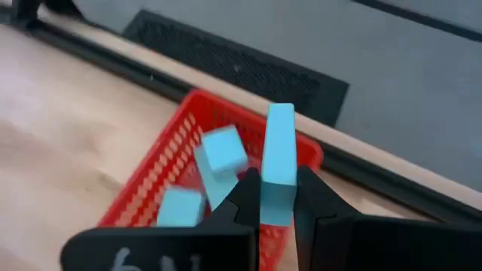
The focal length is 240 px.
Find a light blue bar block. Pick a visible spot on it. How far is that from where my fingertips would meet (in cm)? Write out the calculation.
Where the fingertips would meet: at (268, 179), depth ≈ 10.9 cm
Light blue bar block: at (181, 210), depth ≈ 18.5 cm
Ahead = object depth − fingertip depth = 18.5 − 10.9 = 7.6 cm
Right of the fingertips ≈ -5.9 cm
Down from the fingertips ≈ 3.7 cm
Distance = √(ahead² + right² + down²) = √(7.6² + (-5.9)² + 3.7²) = 10.3 cm
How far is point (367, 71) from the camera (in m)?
1.283
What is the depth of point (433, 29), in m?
1.394
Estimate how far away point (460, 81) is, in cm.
127.8
